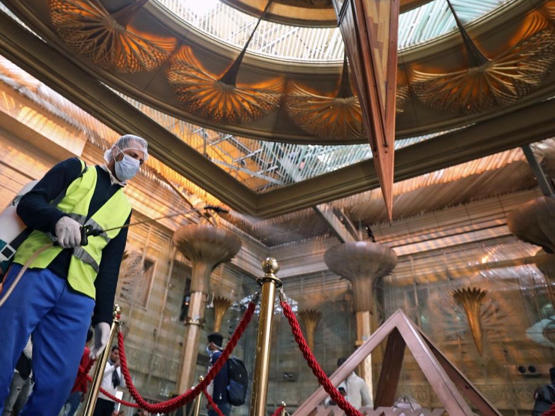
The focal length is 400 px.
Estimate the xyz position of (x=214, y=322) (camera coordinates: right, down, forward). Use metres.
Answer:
(-1.61, 2.83, 9.85)

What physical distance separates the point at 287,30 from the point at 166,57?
1696 mm

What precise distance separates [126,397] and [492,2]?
9061 millimetres

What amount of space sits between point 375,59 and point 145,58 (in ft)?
10.1

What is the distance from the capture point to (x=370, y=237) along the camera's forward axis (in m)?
10.1

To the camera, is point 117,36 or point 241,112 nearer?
point 117,36

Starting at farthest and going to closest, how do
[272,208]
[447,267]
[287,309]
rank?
[447,267]
[272,208]
[287,309]

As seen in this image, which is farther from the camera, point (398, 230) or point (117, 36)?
point (398, 230)

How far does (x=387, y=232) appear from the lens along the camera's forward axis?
1000 cm

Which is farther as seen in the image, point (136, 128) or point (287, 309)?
point (136, 128)

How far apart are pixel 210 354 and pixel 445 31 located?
189 inches

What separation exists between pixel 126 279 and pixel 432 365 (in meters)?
7.27

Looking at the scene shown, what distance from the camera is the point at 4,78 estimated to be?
6969 mm

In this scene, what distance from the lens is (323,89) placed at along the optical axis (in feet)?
17.6

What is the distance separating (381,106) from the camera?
9.68 ft

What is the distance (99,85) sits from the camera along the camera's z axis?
5055 mm

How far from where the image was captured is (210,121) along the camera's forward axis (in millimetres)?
5503

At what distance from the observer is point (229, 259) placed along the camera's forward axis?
9.14m

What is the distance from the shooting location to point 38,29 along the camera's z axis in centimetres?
417

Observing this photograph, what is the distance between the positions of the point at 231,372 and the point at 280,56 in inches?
156

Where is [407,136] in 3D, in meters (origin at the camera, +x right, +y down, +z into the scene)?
(1.67, -0.96, 5.62)

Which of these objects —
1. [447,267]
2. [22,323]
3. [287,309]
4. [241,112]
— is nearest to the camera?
[22,323]

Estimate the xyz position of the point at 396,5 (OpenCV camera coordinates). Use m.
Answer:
(0.77, -1.36, 2.80)
